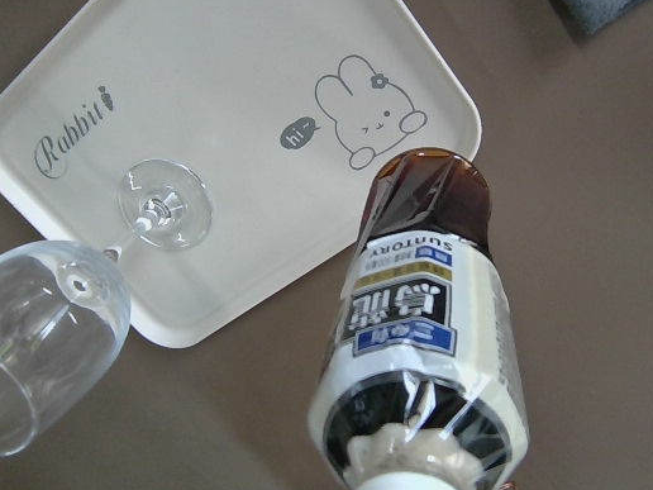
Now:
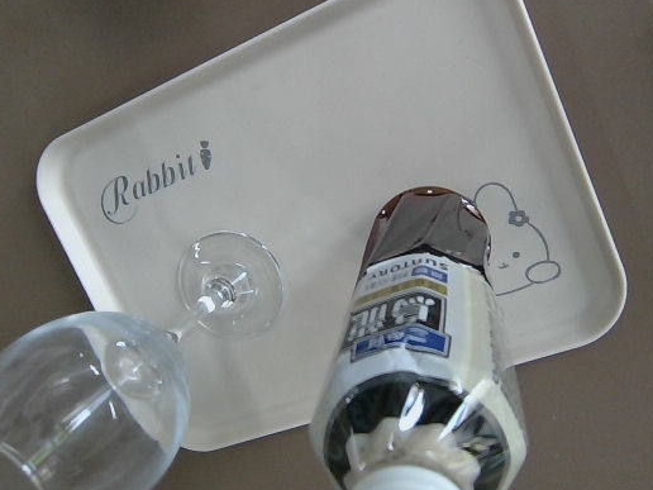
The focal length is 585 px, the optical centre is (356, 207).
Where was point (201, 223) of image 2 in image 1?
[124, 159]
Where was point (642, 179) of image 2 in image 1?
[470, 19]
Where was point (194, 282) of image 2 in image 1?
[134, 210]
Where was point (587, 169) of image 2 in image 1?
[423, 22]
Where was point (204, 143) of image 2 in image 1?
[102, 88]
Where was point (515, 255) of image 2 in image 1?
[386, 113]
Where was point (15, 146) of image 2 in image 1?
out of view
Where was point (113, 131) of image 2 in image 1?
[23, 99]
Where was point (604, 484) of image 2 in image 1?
[512, 283]
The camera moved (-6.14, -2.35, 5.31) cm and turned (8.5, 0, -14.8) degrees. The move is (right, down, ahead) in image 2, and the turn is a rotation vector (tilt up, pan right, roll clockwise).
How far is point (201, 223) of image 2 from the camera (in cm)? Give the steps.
Match in image 1: (124, 159)
Lens distortion: small
Without the rotation = (124, 159) rotated by (-8.5, 0, 14.8) degrees = (135, 188)
Shift in x = 135 - 201 = -66 px
Pixels from centre = 135 - 356 = -221 px
Depth = (focal length * move right - pixels from centre * move ahead) / shift = (585 * (-6.14) - (-221) * 5.31) / (-66) = (-3591.9 - (-1173.51)) / (-66) = -2418.39 / (-66) = 36.6 cm
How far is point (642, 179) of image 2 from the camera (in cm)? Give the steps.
Match in image 1: (470, 19)
Lens distortion: small
Without the rotation = (470, 19) rotated by (-8.5, 0, 14.8) degrees = (498, 144)
Shift in x = 498 - 642 = -144 px
Pixels from centre = 498 - 356 = 142 px
Depth = (focal length * move right - pixels from centre * move ahead) / shift = (585 * (-6.14) - 142 * 5.31) / (-144) = (-3591.9 - 754.02) / (-144) = -4345.92 / (-144) = 30.2 cm
